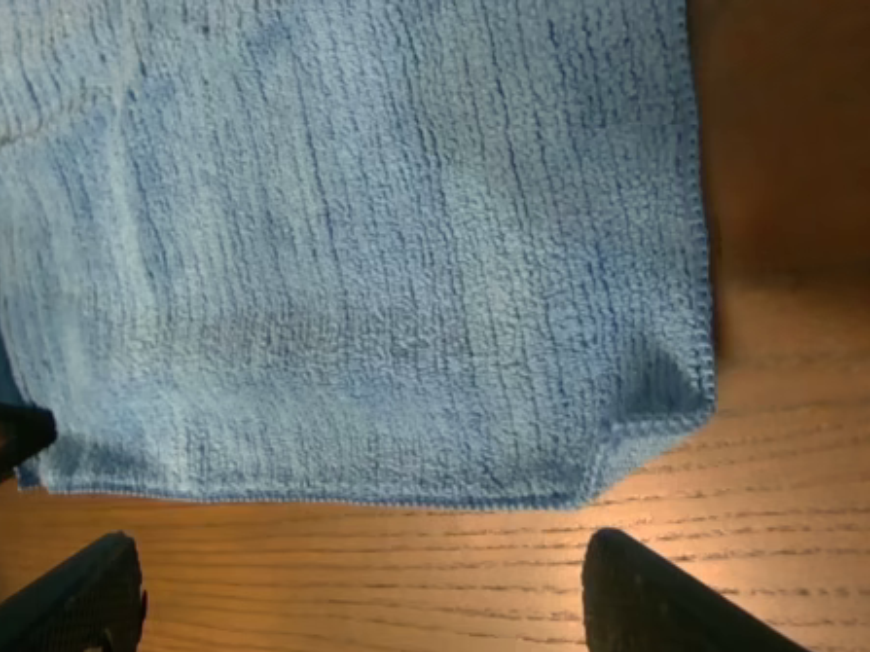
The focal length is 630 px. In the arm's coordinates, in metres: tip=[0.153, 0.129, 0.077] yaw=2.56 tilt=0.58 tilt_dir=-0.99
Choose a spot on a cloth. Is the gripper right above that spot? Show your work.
Cloth: at (324, 224)
Spot straight below the gripper: (529, 419)
Offset right in the picture ≈ -0.066 m
Offset up in the picture ≈ 0.051 m
Picture right, in the arm's axes = (cos(yaw), sin(yaw)) = (cos(2.56), sin(2.56)) = (-0.836, 0.549)
Picture up, in the arm's axes = (-sin(yaw), cos(yaw)) = (-0.549, -0.836)
Move = offset right × picture right + offset up × picture up = -0.066 × (-0.836, 0.549) + 0.051 × (-0.549, -0.836) = (0.027, -0.079) m
Target = tip + move = (0.153, 0.129) + (0.027, -0.079) = (0.180, 0.050) m
Length of the move = √(0.027² + (-0.079)²) = 0.083 m
Lined up (within 0.02 m)? 0.083 ≥ 0.02, so no
